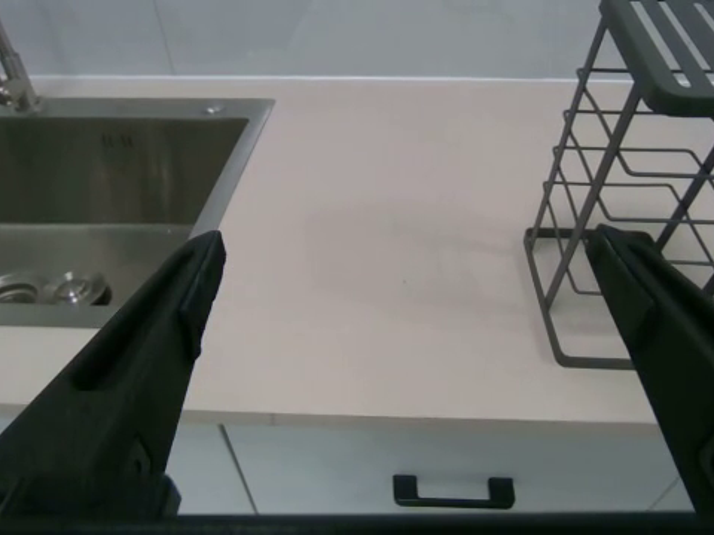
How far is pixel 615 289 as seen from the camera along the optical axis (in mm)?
114

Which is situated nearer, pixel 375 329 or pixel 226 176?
pixel 375 329

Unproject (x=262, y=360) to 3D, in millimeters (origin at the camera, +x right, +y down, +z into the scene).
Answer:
(-71, 70, 365)

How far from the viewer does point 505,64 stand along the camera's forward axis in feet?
2.415

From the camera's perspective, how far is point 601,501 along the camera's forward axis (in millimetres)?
425

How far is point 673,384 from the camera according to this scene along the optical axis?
9.2 cm

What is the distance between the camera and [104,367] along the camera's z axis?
0.276 feet

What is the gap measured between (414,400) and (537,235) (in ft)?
0.709

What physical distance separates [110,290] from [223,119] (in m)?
0.271

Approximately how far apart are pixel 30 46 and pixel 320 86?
0.438 meters

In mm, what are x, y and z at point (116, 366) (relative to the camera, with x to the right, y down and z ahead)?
(-42, 17, 85)

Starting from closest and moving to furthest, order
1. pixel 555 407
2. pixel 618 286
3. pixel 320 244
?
pixel 618 286 → pixel 555 407 → pixel 320 244

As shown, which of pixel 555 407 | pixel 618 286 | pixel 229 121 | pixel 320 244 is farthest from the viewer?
pixel 229 121

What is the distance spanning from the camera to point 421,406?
33.3 cm

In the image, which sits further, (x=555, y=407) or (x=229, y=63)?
(x=229, y=63)

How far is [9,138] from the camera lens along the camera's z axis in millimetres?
678

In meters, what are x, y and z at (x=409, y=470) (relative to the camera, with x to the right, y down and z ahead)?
(0.043, 0.167, 0.394)

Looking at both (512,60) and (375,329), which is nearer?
(375,329)

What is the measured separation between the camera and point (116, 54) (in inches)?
29.27

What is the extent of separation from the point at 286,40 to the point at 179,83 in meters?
0.175

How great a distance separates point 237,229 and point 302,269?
0.292 ft

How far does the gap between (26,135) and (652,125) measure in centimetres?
84.3

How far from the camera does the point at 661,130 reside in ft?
2.031
